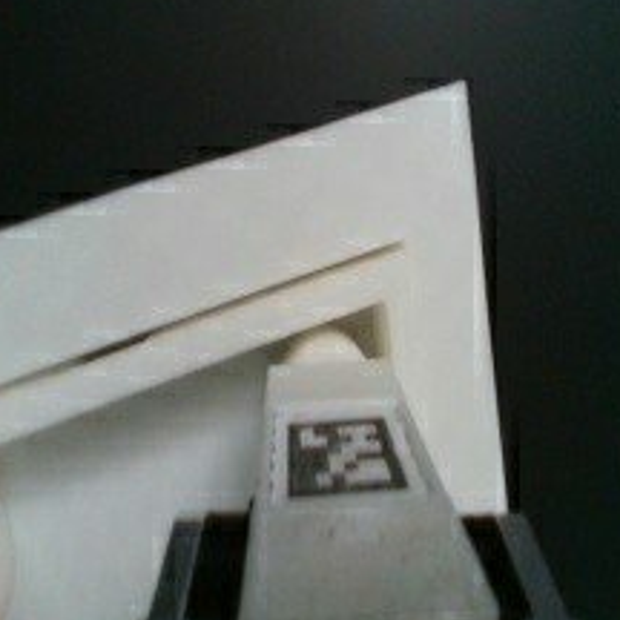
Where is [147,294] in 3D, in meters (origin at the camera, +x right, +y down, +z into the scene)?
(-0.040, -0.002, 0.112)

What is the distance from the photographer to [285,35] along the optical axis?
0.140 meters

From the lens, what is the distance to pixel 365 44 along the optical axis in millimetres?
142

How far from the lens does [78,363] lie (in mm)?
113

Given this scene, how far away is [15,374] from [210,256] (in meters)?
0.050

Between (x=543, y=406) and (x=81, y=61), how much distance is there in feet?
0.520

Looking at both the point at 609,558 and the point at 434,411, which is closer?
the point at 434,411

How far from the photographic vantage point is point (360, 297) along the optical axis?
0.116 meters

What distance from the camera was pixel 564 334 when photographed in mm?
151

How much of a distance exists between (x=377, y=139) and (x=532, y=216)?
0.065 m

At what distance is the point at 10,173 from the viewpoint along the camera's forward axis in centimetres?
13.6

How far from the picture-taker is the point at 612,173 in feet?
0.487

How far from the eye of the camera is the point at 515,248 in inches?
5.81

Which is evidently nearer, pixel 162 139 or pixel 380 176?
pixel 380 176

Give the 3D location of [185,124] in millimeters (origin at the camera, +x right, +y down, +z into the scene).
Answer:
(-38, -32, 139)
